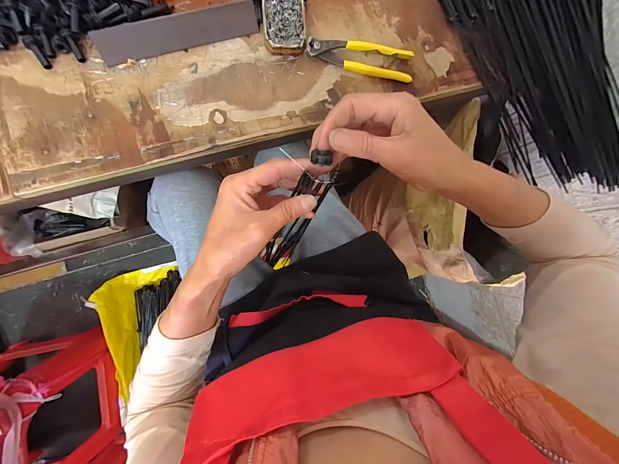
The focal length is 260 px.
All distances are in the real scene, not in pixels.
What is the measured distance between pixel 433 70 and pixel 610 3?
27.9cm

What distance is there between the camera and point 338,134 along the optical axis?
211mm

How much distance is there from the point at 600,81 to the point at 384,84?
0.324 metres

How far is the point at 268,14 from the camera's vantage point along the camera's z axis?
381 mm

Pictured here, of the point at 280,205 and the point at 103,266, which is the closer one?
the point at 280,205

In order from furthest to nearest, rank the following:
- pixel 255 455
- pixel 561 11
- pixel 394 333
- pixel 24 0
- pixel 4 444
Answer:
pixel 4 444 > pixel 561 11 > pixel 24 0 > pixel 394 333 > pixel 255 455

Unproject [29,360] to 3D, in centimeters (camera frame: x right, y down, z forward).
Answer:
(-101.0, 46.2, 94.4)

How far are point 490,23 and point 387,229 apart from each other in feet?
1.653

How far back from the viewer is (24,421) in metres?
0.611

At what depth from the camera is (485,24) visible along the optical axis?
414mm

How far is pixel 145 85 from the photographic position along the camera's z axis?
367mm

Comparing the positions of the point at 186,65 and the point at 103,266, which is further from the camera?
the point at 103,266

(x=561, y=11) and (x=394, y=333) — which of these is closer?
(x=394, y=333)

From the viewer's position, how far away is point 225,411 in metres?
0.233

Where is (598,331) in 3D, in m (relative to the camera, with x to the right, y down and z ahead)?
(0.244, 0.084, 0.221)

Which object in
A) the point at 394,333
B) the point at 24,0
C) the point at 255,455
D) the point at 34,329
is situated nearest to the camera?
the point at 255,455

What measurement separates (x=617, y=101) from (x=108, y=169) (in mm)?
752

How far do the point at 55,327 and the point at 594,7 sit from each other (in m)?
1.634

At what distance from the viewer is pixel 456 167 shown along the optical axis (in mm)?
211

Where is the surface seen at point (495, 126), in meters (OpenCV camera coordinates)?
(0.402, -0.229, 0.566)

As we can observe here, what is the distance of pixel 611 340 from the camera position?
21.1 centimetres

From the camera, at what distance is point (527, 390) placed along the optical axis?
180 mm

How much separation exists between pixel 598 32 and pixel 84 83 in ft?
2.471
